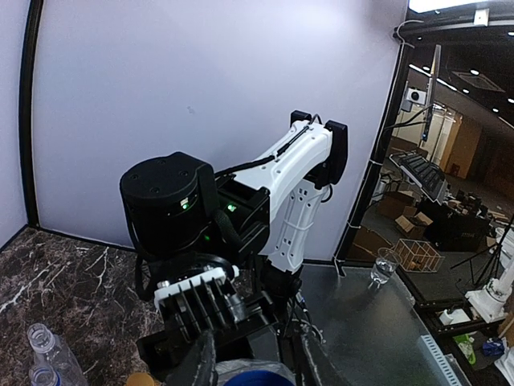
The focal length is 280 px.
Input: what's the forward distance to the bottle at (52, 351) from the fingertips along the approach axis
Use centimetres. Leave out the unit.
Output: 6.8
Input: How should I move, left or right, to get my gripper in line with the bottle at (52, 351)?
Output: left
